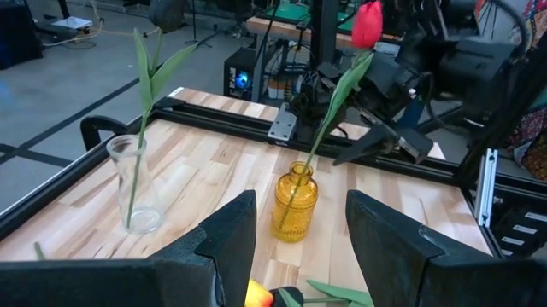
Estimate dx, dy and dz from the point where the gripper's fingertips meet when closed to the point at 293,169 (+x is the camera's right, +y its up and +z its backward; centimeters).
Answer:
(1.4, 0.0, -28.0)

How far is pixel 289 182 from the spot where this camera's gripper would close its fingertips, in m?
0.290

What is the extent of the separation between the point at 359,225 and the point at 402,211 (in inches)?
19.48

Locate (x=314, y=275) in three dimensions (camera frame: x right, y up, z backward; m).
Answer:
(0.054, -0.173, -0.397)

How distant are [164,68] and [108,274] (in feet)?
1.134

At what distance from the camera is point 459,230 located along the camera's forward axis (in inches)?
19.92

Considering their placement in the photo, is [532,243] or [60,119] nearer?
[532,243]

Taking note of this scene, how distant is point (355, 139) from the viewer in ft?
2.295

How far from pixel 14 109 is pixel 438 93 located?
9.376 feet

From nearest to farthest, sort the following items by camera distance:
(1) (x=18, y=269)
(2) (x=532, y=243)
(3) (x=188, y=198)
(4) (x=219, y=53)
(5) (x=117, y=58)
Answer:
(1) (x=18, y=269)
(3) (x=188, y=198)
(2) (x=532, y=243)
(5) (x=117, y=58)
(4) (x=219, y=53)

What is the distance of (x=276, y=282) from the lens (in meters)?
0.381

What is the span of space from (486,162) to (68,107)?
8.984 ft

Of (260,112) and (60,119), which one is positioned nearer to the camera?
(260,112)

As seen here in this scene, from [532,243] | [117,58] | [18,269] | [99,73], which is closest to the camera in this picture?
[18,269]

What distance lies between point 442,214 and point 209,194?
0.447 metres

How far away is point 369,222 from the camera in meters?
0.084

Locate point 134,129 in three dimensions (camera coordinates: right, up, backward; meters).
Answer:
(-0.309, 0.059, -0.601)

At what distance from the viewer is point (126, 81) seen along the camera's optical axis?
108.23 inches

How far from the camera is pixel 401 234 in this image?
0.069 metres

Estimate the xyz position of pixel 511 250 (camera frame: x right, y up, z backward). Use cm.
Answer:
(56.6, -22.7, -65.9)

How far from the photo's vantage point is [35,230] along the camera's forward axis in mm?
396

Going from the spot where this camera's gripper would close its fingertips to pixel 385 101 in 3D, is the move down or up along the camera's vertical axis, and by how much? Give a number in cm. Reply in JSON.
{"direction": "up", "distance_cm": 8.7}

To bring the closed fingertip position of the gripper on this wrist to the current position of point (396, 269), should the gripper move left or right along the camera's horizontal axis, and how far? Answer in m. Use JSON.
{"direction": "right", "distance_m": 0.021}

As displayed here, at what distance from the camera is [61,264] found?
0.035 meters

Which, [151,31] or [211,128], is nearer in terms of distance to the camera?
[211,128]

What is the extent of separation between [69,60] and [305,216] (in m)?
3.619

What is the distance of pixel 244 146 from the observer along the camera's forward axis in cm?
63.5
